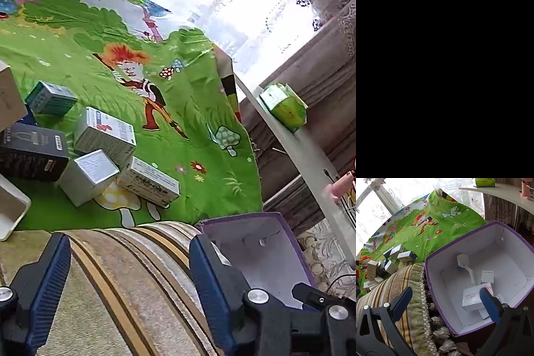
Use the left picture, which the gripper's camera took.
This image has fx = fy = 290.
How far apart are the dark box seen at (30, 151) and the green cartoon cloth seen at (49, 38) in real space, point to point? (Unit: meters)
0.346 meters.
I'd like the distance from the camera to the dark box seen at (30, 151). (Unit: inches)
9.0 inches.
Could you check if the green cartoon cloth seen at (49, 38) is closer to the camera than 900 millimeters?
Yep.
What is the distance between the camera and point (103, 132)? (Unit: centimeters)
31.7 centimeters.
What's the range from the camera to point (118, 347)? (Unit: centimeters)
12.9 centimeters.
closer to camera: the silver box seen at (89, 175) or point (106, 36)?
The silver box seen at (89, 175).
